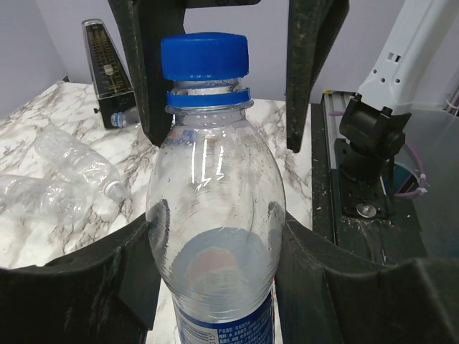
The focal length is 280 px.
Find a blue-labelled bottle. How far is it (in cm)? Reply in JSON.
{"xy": [216, 186], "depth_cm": 9.6}
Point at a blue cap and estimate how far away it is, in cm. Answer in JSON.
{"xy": [205, 56], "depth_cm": 8.4}
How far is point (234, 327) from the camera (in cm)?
10.8
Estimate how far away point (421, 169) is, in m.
0.51
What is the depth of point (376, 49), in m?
0.63
